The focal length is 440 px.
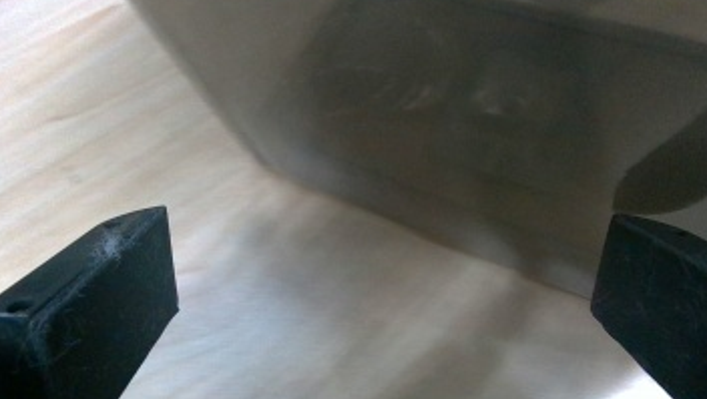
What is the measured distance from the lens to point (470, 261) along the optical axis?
15.0cm

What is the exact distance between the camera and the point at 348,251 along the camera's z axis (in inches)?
6.16

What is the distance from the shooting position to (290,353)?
0.143 metres

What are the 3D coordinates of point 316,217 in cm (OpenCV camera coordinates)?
(-1.4, 0.7, 16.4)

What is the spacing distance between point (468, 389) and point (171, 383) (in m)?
0.097

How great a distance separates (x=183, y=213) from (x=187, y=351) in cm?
5.4

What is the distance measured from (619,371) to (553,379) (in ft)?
0.064

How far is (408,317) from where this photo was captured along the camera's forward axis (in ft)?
0.474

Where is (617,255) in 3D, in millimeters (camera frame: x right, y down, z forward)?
(49, 11, 82)

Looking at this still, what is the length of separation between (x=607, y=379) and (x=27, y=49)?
0.958 ft

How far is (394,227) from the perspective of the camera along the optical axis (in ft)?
0.521

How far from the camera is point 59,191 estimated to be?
18.0cm

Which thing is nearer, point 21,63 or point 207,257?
point 207,257

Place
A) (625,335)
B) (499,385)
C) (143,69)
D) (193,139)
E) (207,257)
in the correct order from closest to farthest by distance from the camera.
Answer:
(625,335), (499,385), (207,257), (193,139), (143,69)

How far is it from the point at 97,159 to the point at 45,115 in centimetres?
4.2

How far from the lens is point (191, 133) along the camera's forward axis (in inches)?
7.37

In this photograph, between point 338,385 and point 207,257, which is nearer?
point 338,385

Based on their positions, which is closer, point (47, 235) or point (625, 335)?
point (625, 335)

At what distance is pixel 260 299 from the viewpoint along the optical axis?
152mm

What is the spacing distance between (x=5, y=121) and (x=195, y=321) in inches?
5.67

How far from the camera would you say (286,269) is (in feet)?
0.511

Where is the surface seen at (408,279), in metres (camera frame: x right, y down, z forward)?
(0.019, 0.028, 0.150)

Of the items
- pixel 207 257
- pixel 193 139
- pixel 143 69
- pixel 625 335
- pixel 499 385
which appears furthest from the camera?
pixel 143 69
